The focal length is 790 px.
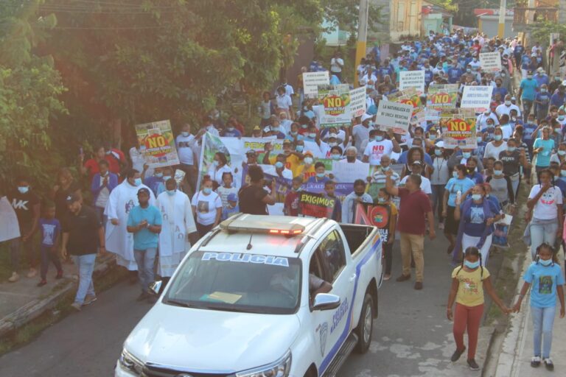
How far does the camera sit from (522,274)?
12617 millimetres

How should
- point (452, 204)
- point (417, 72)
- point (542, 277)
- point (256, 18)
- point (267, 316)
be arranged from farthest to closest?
point (417, 72) → point (256, 18) → point (452, 204) → point (542, 277) → point (267, 316)

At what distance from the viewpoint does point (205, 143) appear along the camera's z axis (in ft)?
51.7

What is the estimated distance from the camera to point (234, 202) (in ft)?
43.4

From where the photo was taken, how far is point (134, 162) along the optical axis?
1544cm

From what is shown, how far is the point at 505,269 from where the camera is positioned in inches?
509

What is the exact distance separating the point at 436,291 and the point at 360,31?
17.4 metres

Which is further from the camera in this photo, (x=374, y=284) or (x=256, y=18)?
(x=256, y=18)

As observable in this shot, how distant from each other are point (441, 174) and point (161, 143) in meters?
5.37

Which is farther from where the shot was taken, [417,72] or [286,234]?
[417,72]

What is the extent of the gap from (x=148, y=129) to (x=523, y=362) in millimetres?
8563

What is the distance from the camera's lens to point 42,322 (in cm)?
1062

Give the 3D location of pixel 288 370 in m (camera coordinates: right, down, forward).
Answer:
(0.05, 1.49, 6.50)

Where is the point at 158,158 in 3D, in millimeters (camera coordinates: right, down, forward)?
(-2341, -559, 14836)

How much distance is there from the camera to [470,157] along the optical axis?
14523 mm

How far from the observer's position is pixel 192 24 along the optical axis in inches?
612

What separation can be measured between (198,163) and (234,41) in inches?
114

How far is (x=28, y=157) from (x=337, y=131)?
8.18 m

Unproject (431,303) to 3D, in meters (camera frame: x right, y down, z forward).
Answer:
(2.12, 1.64, 11.28)

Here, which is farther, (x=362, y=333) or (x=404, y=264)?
(x=404, y=264)

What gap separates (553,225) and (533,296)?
3263 mm

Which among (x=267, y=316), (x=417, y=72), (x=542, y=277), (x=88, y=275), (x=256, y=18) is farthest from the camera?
(x=417, y=72)

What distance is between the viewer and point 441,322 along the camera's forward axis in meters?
10.5
